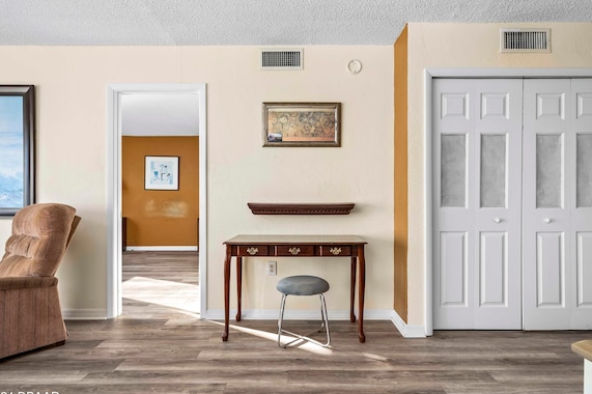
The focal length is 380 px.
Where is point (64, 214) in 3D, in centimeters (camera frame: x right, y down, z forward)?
(-170, 13, 289)

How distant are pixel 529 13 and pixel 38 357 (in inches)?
169

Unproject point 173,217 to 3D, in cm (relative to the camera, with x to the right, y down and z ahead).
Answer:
(-260, 43, 828)

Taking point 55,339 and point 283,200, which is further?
point 283,200

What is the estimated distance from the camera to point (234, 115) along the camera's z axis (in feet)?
11.4

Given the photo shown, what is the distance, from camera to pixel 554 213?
9.82 feet

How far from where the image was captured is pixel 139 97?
18.0 feet

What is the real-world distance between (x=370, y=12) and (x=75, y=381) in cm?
312

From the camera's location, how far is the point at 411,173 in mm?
3009

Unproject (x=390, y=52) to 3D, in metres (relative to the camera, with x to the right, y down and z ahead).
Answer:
(0.85, -1.31, 3.44)

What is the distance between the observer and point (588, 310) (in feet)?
9.86

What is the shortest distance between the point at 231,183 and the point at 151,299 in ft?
5.60

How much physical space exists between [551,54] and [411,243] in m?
1.88

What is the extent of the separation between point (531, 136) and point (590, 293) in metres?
1.35

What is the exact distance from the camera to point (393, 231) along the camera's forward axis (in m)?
3.42

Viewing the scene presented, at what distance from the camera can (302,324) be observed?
330 centimetres

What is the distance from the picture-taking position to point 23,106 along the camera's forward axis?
3.50m

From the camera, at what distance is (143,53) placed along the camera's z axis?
11.5ft

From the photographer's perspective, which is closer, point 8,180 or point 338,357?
point 338,357

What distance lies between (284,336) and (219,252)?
974 millimetres

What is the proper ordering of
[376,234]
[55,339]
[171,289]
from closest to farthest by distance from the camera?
[55,339] → [376,234] → [171,289]

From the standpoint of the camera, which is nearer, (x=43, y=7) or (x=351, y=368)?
(x=351, y=368)

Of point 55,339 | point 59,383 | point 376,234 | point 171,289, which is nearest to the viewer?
point 59,383
